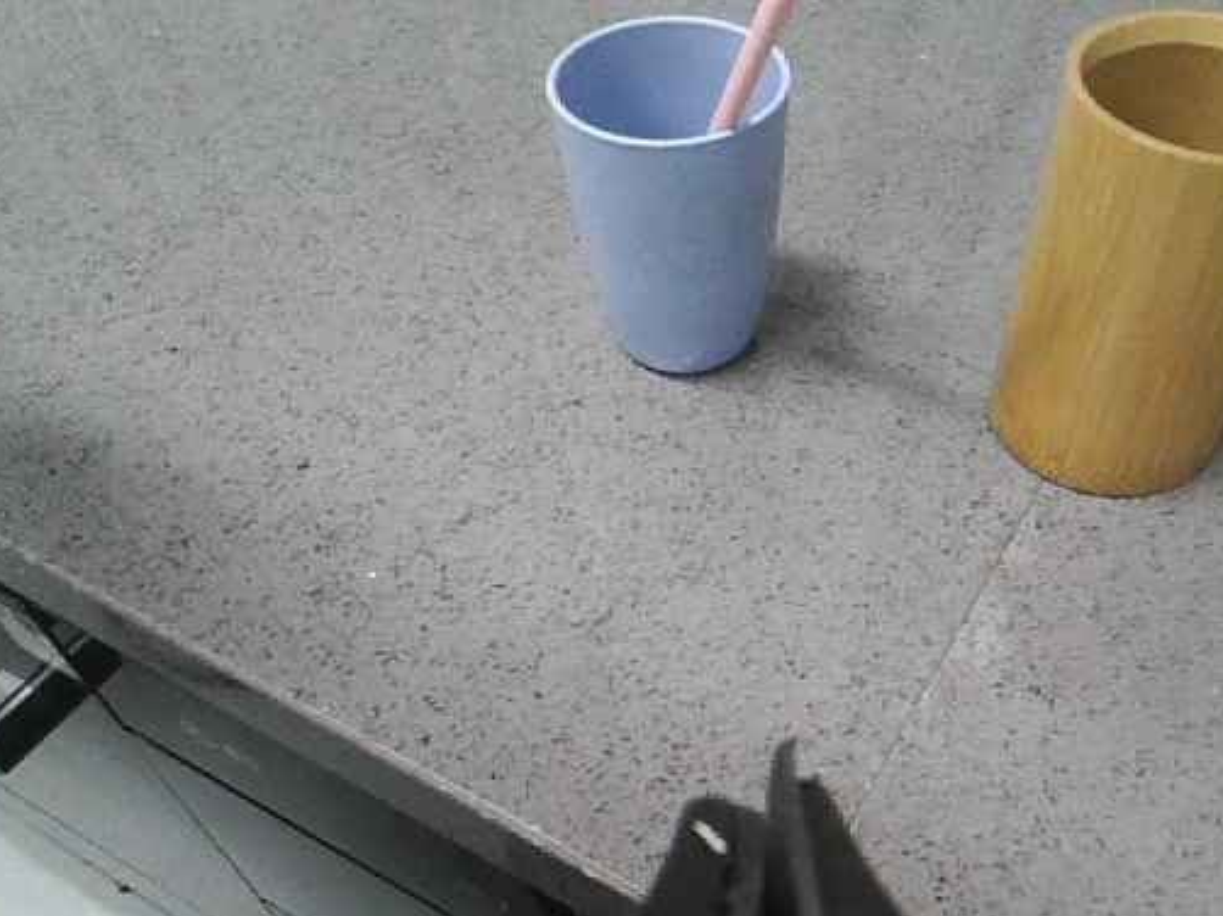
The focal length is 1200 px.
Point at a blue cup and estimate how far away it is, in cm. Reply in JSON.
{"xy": [673, 196], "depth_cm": 37.8}
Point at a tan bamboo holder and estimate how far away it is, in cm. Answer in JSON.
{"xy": [1209, 127], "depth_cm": 38.0}
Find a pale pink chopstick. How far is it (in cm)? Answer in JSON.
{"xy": [732, 110], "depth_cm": 36.1}
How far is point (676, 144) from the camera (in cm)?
36.3
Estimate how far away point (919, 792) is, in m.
0.345
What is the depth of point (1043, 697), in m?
0.364
